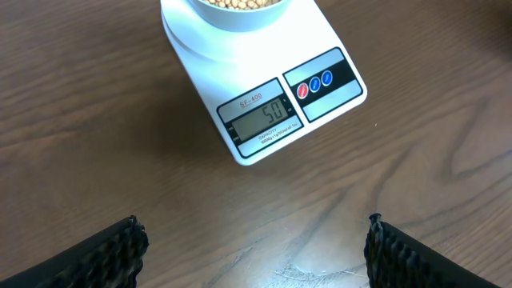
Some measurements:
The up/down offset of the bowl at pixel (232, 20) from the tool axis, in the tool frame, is 70 mm up.
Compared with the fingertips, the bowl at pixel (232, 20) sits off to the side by 20 mm left.
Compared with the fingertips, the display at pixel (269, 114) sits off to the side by 11 mm right.
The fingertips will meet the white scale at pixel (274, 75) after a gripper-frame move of 17 mm right, 21 mm up and 185 mm forward.
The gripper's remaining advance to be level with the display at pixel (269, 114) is 165 mm.
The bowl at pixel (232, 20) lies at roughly 207 mm from the camera.
